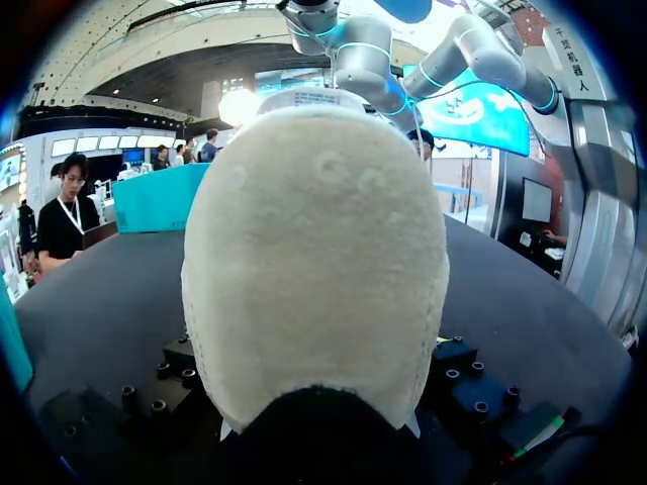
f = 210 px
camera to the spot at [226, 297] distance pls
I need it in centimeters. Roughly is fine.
The estimated depth of the spot at [226, 297] from the camera is 4 cm.
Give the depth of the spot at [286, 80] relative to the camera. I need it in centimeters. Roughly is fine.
The range from the camera to the spot at [286, 80] is 449 cm.
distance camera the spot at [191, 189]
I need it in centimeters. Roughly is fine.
The scene depth at the spot at [191, 189] is 36 cm.
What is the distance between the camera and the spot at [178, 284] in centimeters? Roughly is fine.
From the look of it, the spot at [178, 284] is 20 cm from the camera.
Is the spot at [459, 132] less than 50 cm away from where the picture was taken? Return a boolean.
false
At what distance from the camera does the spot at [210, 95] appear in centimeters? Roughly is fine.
From the lens, the spot at [210, 95] is about 455 cm away.
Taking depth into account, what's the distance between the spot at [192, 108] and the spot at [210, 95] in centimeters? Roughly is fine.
Between the spot at [192, 108] and the spot at [210, 95], the distance is 71 cm.
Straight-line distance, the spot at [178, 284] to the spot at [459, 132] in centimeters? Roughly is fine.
A straight line from the spot at [178, 284] to the spot at [459, 132] would be 177 cm long.
